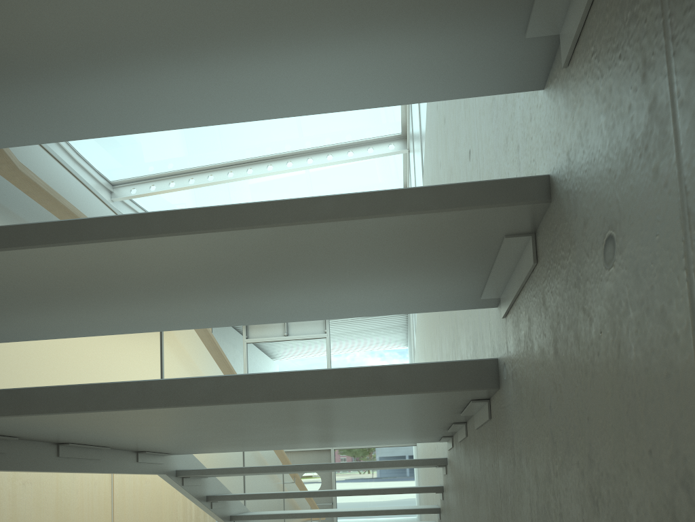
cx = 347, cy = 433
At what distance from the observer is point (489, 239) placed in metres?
0.89

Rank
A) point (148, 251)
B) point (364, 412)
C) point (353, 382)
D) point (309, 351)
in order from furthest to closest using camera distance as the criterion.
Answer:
point (309, 351), point (364, 412), point (353, 382), point (148, 251)

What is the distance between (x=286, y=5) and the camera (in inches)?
24.9

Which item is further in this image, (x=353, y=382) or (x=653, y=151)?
(x=353, y=382)

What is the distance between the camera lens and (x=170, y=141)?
7.79 metres

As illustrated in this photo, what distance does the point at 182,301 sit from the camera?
1125 mm

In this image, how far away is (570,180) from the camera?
0.69m

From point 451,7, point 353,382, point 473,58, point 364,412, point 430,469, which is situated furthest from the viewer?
point 430,469

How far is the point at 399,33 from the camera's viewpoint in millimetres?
678

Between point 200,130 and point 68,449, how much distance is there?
6848 millimetres

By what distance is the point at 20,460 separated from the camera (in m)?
1.95

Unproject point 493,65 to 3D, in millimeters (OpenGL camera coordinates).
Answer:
(186, 470, -737)

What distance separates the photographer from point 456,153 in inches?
75.0

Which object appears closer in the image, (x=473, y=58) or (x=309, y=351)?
(x=473, y=58)

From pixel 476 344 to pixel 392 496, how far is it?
453 inches

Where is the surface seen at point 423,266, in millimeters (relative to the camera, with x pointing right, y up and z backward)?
(131, 288, -996)

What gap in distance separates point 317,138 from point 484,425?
7814 mm

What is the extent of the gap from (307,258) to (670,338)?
617 mm

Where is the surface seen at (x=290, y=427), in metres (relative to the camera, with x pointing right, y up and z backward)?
(-0.19, 0.02, -1.94)

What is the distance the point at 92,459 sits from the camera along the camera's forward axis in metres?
2.39

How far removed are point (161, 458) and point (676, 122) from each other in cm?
293

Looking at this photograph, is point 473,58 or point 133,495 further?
point 133,495

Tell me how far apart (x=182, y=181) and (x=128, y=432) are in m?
7.93
